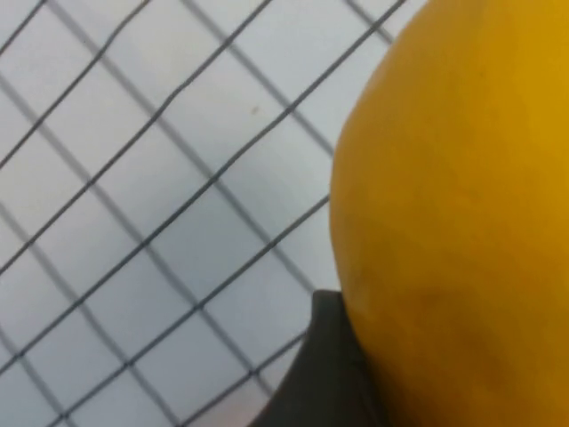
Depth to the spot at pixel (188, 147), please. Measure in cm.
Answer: 23.7 cm.
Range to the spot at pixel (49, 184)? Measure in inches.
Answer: 10.2 in.
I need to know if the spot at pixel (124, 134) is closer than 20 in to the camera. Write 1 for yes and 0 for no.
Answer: 1
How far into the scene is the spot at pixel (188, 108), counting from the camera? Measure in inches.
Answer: 9.3 in.
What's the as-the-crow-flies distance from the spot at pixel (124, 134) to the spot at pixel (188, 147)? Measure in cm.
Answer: 3.3 cm.
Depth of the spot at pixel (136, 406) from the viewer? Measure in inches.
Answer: 10.1 in.
